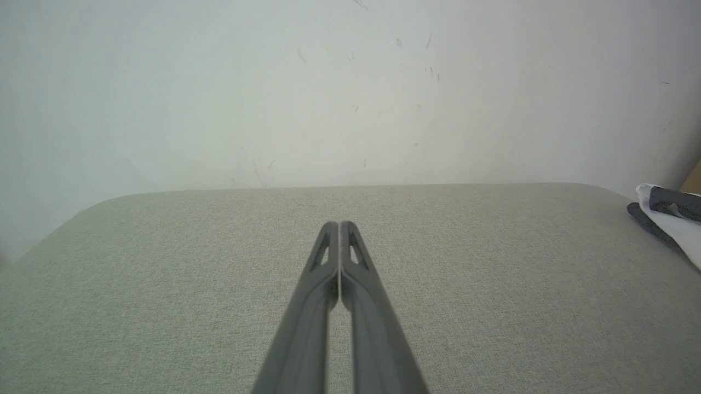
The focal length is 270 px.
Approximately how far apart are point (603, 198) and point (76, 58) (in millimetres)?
1075

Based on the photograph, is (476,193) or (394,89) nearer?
(476,193)

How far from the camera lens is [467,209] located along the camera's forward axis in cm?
42.6

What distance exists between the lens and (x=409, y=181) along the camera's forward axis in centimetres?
70.3

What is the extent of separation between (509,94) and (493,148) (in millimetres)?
132

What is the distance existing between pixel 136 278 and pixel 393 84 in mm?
552

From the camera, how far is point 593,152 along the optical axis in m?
0.729

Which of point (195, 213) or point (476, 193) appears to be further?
point (476, 193)

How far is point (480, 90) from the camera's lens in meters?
0.613

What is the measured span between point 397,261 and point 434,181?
17.75 inches

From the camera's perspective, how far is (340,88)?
1.895 feet

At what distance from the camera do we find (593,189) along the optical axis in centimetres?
57.8

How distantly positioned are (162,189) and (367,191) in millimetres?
500

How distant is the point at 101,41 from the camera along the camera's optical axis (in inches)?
19.20

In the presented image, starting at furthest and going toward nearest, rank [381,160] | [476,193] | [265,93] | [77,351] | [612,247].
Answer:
[381,160]
[265,93]
[476,193]
[612,247]
[77,351]

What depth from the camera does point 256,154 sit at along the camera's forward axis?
626 mm

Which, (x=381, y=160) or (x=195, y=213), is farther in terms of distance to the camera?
(x=381, y=160)

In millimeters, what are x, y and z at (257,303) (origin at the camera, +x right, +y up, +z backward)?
(-87, -107, -257)

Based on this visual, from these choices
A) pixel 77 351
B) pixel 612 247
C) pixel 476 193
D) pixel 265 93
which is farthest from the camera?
pixel 265 93

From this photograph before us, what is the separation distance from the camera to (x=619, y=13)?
56.0 centimetres

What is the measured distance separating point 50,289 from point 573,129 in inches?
40.75

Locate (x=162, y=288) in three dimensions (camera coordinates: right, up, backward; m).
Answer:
(-0.191, -0.099, -0.272)

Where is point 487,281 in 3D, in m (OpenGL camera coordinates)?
(0.148, -0.097, -0.287)
